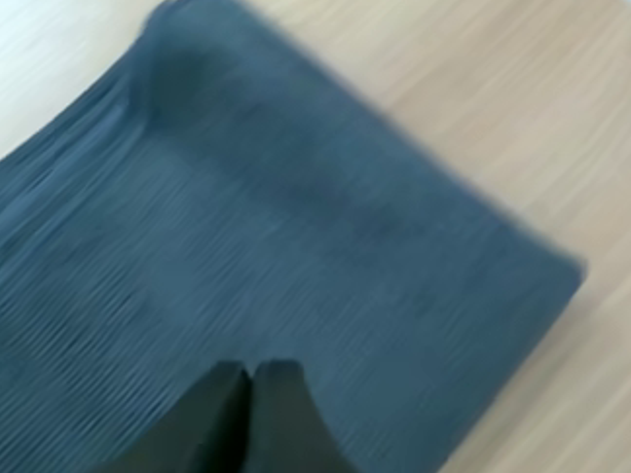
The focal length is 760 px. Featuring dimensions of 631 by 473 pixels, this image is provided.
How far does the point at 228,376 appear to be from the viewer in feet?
0.358

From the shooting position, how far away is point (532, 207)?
0.263 meters

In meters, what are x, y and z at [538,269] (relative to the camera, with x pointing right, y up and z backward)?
(0.071, -0.010, -0.239)

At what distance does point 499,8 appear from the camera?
0.291 m

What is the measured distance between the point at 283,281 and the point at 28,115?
0.405 feet

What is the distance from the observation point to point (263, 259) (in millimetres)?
263

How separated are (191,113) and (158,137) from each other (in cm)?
1.5

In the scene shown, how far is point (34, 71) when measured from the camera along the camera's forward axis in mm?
301

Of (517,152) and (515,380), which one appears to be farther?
(517,152)

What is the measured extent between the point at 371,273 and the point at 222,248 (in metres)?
0.054

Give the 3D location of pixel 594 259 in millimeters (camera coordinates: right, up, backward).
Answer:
(95, -8, -255)

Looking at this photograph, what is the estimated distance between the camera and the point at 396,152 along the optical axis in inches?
10.57

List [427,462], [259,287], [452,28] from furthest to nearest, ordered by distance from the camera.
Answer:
1. [452,28]
2. [259,287]
3. [427,462]

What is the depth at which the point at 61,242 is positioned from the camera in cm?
26.8

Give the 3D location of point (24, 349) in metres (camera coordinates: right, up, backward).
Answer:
(-0.097, -0.037, -0.257)

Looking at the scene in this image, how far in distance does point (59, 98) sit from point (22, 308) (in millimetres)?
86

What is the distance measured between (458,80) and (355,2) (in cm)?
5.4

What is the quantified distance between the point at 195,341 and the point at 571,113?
157 mm

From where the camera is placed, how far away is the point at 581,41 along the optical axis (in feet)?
0.928

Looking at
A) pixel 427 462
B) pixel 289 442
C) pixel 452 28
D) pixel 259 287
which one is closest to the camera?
pixel 289 442

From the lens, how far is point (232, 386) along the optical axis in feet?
0.347

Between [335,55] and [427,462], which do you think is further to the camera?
[335,55]

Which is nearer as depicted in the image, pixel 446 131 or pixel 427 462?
pixel 427 462
